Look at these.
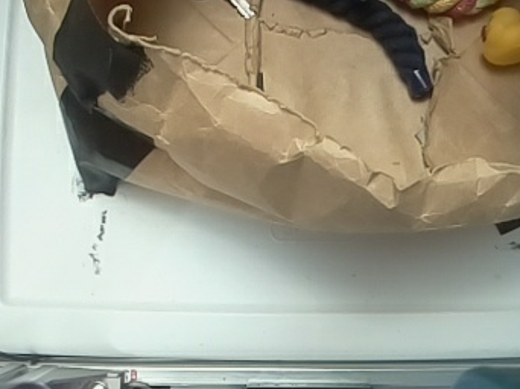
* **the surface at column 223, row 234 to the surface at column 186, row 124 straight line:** 12 centimetres
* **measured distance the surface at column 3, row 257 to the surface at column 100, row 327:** 7 centimetres
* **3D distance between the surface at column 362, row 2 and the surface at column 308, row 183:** 16 centimetres
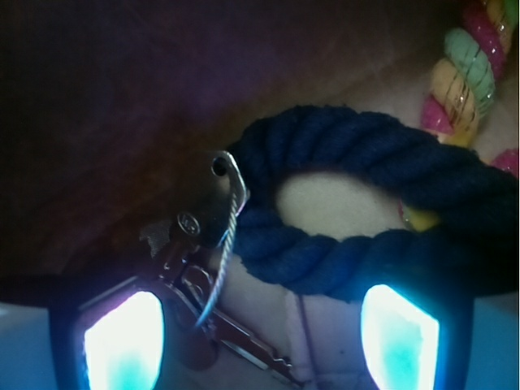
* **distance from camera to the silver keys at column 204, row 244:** 8 centimetres
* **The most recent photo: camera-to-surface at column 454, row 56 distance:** 6 centimetres
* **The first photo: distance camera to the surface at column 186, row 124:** 17 centimetres
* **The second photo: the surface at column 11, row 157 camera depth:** 6 centimetres
